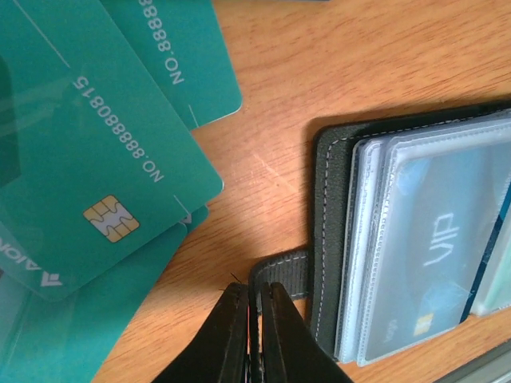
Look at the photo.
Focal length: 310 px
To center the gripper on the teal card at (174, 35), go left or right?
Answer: left
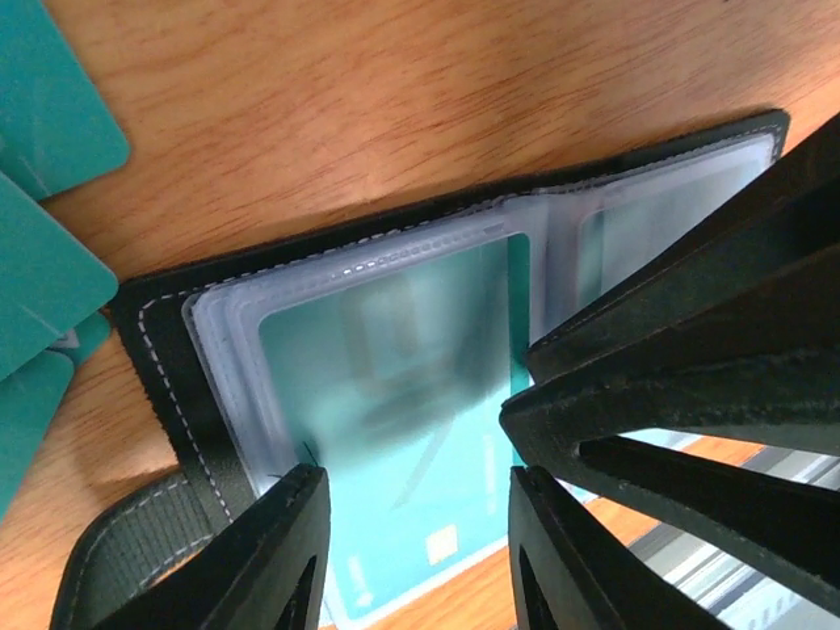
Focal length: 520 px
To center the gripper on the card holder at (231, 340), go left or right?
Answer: left
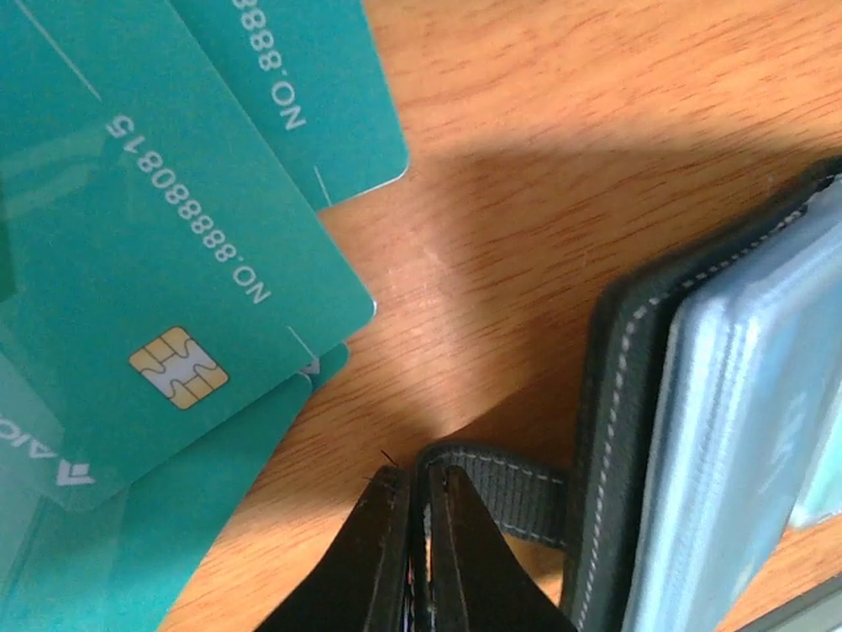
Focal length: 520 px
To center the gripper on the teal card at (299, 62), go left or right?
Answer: left
